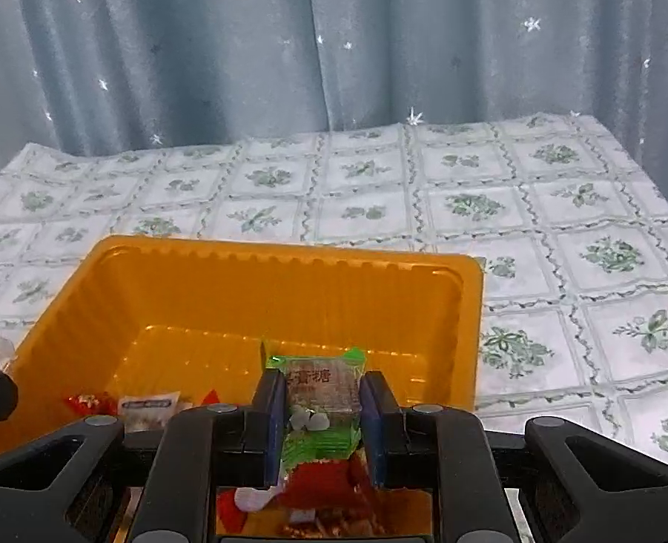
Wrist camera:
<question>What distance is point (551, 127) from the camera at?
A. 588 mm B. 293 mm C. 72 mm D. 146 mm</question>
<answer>A. 588 mm</answer>
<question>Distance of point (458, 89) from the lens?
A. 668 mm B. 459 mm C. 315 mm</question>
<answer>A. 668 mm</answer>
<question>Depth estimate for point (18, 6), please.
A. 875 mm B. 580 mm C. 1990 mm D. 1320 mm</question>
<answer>B. 580 mm</answer>
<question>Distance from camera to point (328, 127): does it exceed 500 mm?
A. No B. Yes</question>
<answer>B. Yes</answer>
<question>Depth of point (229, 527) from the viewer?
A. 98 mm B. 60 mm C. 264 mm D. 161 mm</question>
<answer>C. 264 mm</answer>
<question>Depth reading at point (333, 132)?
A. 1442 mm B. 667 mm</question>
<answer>B. 667 mm</answer>
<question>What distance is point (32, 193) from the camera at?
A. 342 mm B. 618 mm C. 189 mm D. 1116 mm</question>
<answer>B. 618 mm</answer>
